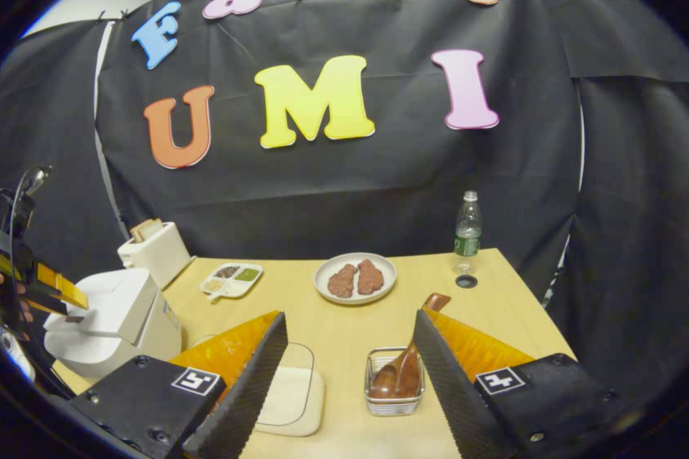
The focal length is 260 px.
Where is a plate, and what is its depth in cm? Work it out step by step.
Location: (351, 258)
Edge pixels: (314, 278), (395, 278)
Size in pixels = 395 − 314 = 81 px
Real size ≈ 19.7 cm
Distance = focal length × real size / size in pixels = 260 × 19.7 / 81 = 63.2 cm
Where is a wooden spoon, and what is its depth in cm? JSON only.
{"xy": [396, 383], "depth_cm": 25.2}
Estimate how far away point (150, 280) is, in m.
0.369
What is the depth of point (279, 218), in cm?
82.0
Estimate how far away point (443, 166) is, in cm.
73.9
